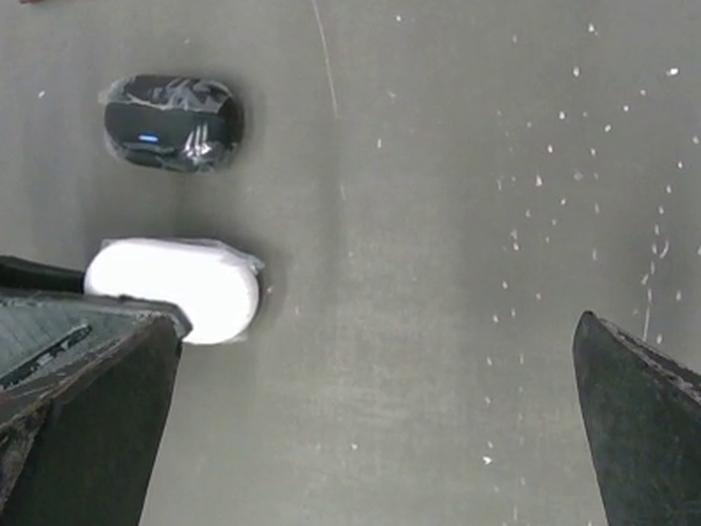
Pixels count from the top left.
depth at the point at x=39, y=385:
10.7 centimeters
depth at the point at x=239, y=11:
29.5 centimeters
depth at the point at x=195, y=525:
32.2 centimeters
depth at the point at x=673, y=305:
21.8 centimeters
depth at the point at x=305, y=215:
28.5 centimeters
